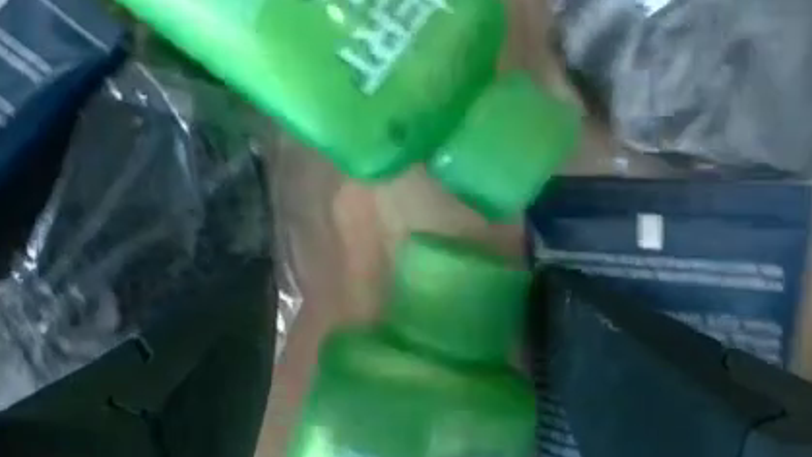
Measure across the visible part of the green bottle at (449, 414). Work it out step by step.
Actual size: about 3.6 cm
Endpoints: (318, 374), (533, 440)
Size in the image = sqrt((533 - 318)^2 + (440 - 374)^2) = 225 px
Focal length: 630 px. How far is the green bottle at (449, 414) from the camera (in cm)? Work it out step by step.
Depth = focal length * actual size / size in the image = 630 * 3.6 / 225 = 10.1 cm
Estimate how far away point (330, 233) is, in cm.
11.8
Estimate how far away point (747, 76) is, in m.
0.100
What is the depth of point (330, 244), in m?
0.118
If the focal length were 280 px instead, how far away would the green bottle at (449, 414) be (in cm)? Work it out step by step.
Depth = focal length * actual size / size in the image = 280 * 3.6 / 225 = 4.5 cm
